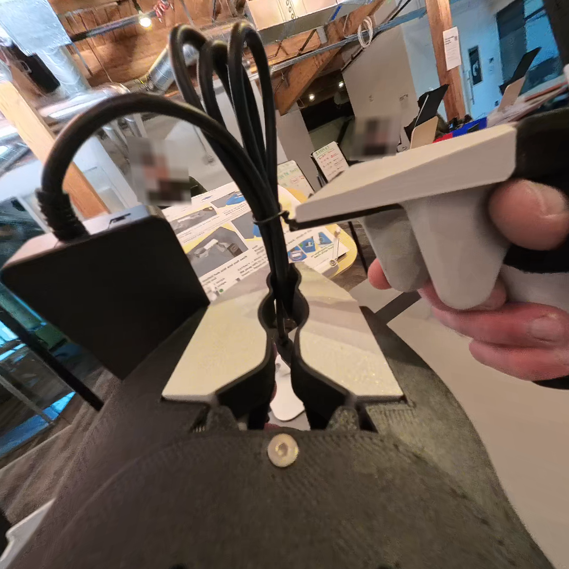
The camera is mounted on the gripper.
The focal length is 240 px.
Measure the straight-line distance from the surface at (x=562, y=229) to the surface at (x=442, y=304). 6.1 cm.
Give me the difference in range between the surface at (x=5, y=225) and the surface at (x=442, y=304), the first being farther. 324.9 cm.
Give the depth of the surface at (x=568, y=213) relative to the camera. 7.1 cm.
Estimate the distance between the camera and the surface at (x=87, y=102). 217.1 cm.
Which of these two is further from the camera: the surface at (x=562, y=229), the surface at (x=91, y=408)? The surface at (x=91, y=408).
